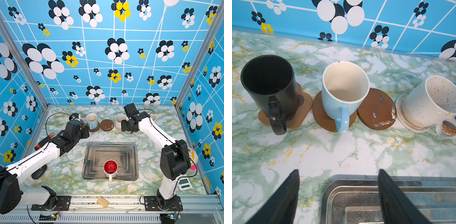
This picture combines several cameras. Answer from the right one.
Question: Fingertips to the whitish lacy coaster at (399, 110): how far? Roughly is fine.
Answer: 0.30 m.

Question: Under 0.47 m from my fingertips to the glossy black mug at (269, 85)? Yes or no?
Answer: Yes.

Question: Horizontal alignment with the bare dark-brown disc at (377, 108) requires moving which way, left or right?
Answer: Right.

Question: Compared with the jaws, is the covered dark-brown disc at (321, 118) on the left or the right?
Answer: Left.

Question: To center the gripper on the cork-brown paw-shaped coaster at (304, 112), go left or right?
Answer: Left.

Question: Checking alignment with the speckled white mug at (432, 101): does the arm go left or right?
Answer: Right.

